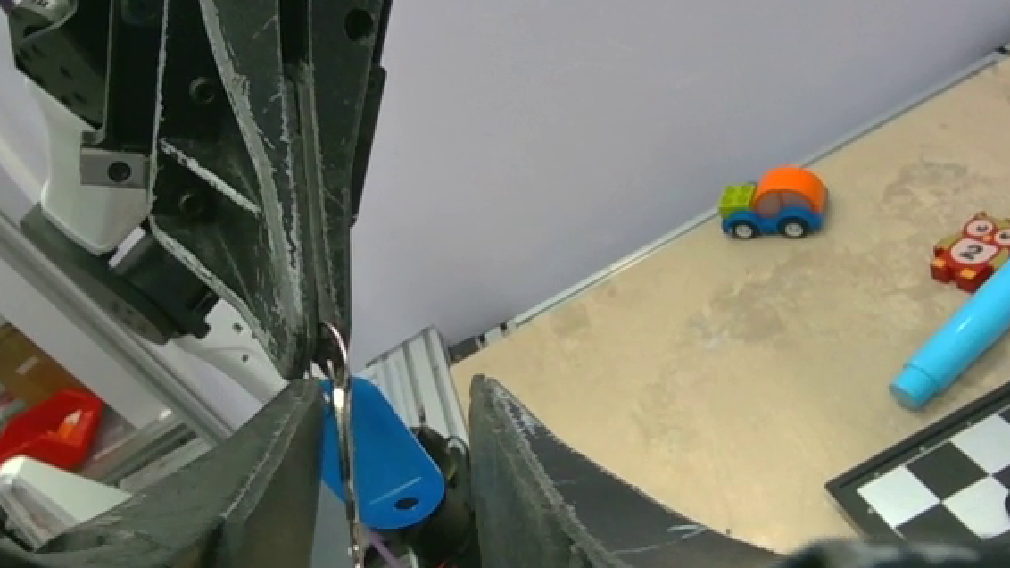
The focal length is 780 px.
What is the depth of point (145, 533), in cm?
7.6
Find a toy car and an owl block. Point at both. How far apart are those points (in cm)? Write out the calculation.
Toy car: at (775, 206), depth: about 76.1 cm
Owl block: at (975, 250), depth: about 63.2 cm
Gap across the image: about 11.6 cm
Depth gap = 76.1 - 63.2 = 12.9 cm
Straight-line distance = sqrt(gap across the image^2 + depth gap^2) = sqrt(11.6^2 + 12.9^2) = 17.3 cm
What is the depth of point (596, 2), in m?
0.765
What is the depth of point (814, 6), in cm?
79.1
